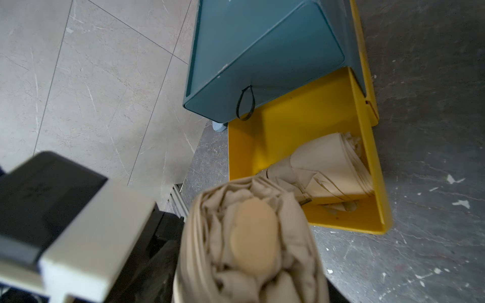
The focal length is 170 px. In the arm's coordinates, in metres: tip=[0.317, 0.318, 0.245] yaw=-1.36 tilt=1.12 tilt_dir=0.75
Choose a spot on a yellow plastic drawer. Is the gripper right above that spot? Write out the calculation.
Yellow plastic drawer: pixel (273, 139)
Spot straight below the gripper: (242, 250)
Error right in the picture ≈ -0.075 m (measured parallel to the ground, though from here the point appears right of the landing spot)
Error up in the picture ≈ 0.152 m
Picture right, in the arm's axes = (cos(yaw), sin(yaw)) = (cos(-1.36), sin(-1.36)) = (0.209, -0.978)
Picture up, in the arm's axes = (-sin(yaw), cos(yaw)) = (0.978, 0.209)
Move = error right × picture right + error up × picture up = -0.075 × (0.209, -0.978) + 0.152 × (0.978, 0.209) = (0.133, 0.105) m
Goal = tip + move = (0.317, 0.318) + (0.133, 0.105) = (0.450, 0.423) m
Distance to move = √(0.133² + 0.105²) = 0.169 m
Lined up (within 0.02 m)? 0.169 ≥ 0.02, so no
